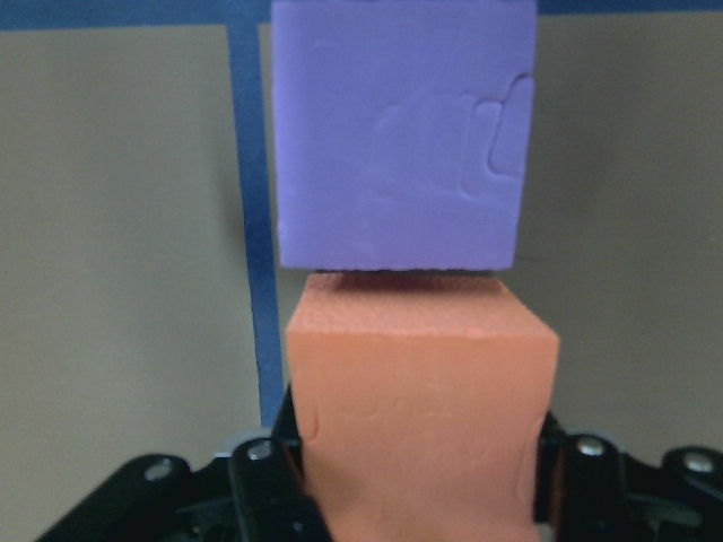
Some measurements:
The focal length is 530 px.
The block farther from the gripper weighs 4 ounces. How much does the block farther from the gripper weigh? It weighs 4 ounces.
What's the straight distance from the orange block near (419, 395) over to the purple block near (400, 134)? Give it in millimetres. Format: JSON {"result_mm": 58}
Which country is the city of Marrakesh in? Morocco
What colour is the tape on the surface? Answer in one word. Blue
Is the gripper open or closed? The gripper is partly closed, with its fingers on either side of a block.
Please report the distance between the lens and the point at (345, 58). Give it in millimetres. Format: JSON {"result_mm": 113}
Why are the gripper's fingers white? They aren't white; they're black.
